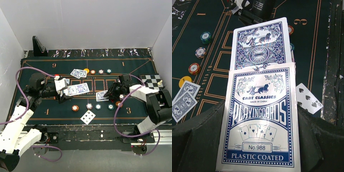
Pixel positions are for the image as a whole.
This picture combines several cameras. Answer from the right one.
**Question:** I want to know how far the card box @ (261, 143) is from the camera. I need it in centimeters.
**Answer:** 11 centimetres

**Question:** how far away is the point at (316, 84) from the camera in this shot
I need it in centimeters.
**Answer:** 40 centimetres

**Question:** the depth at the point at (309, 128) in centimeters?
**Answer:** 8 centimetres

